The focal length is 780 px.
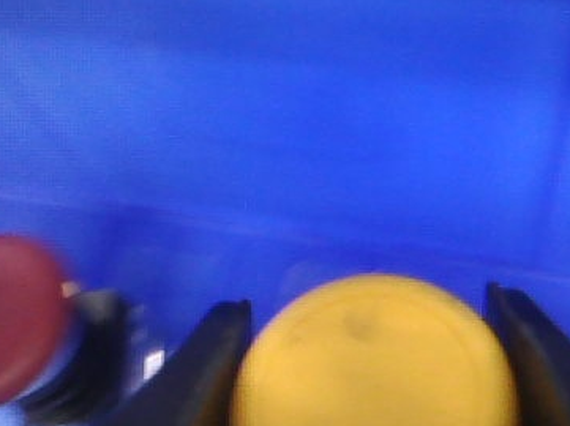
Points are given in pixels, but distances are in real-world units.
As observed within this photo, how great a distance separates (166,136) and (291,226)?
5.2 centimetres

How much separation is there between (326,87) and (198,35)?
3.0 cm

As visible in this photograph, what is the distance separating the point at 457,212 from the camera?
0.209m

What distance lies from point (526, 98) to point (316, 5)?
0.049m

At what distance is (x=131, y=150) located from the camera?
0.739 feet

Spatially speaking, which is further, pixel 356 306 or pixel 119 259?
pixel 119 259

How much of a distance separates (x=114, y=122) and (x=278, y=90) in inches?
2.19

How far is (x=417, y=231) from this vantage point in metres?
0.224

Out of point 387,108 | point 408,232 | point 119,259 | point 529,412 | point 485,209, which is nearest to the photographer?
point 529,412

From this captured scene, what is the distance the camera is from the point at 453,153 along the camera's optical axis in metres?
0.184

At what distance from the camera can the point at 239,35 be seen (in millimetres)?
165

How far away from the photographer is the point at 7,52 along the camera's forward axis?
7.70 inches

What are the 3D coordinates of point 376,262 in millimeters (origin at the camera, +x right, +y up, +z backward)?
(28, -15, -242)

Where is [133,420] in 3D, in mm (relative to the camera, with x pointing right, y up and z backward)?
(-16, -21, -85)

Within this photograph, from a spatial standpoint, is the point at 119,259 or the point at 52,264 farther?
the point at 119,259

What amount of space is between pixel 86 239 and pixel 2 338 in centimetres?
9.3

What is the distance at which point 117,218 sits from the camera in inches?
10.53

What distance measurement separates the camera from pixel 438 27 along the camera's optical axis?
0.481 ft

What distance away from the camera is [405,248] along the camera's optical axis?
23.7cm

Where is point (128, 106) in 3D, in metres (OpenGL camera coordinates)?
(-0.040, 0.028, -0.203)

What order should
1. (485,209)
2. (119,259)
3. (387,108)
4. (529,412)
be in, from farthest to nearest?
(119,259), (485,209), (387,108), (529,412)

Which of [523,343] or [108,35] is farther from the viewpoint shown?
[108,35]

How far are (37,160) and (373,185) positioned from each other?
0.108m
